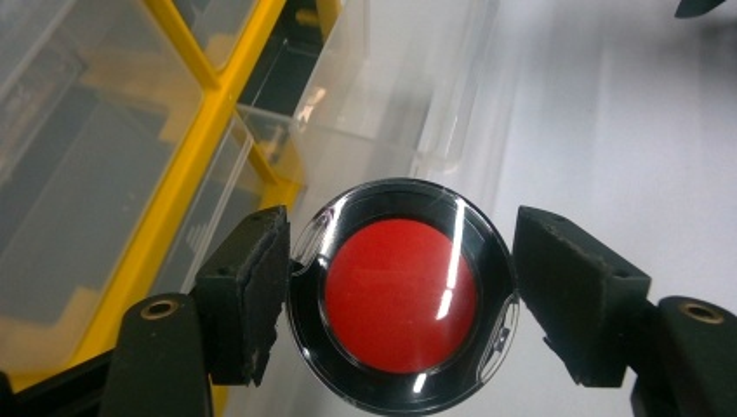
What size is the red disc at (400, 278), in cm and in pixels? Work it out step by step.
True span ≈ 3.4 cm
Endpoints: (400, 219), (400, 372)
Apparent span = 372 − 219 = 153 px
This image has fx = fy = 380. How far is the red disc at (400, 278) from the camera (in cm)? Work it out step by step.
Distance = focal length × true span ÷ apparent span = 380 × 3.4 ÷ 153 = 8.4 cm
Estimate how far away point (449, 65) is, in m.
0.32
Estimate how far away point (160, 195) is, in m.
0.14
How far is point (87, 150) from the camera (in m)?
0.11
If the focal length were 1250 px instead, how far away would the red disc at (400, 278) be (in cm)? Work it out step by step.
Distance = focal length × true span ÷ apparent span = 1250 × 3.4 ÷ 153 = 27.8 cm
